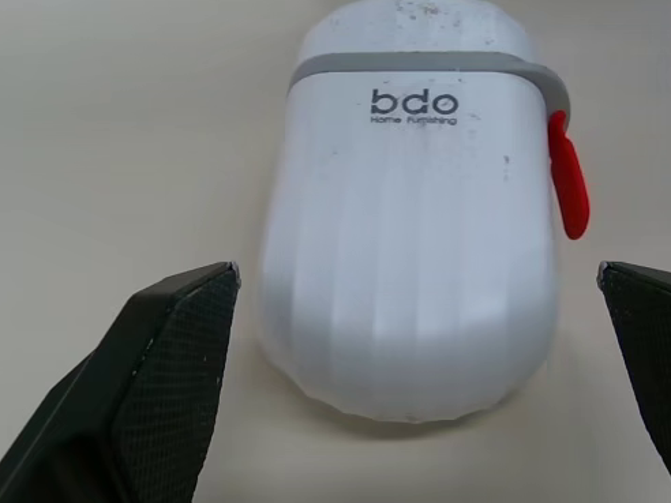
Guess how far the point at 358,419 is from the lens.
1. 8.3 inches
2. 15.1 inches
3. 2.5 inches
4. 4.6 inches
4.
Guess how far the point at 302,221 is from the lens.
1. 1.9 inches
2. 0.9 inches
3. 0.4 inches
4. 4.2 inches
4.
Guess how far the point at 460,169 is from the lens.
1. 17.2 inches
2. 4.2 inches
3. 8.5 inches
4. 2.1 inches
2.
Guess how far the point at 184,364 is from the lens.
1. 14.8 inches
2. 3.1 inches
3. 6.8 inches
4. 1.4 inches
2.
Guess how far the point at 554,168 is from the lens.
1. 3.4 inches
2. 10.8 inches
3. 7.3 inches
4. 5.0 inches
4.
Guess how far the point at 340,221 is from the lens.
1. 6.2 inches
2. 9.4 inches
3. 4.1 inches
3.
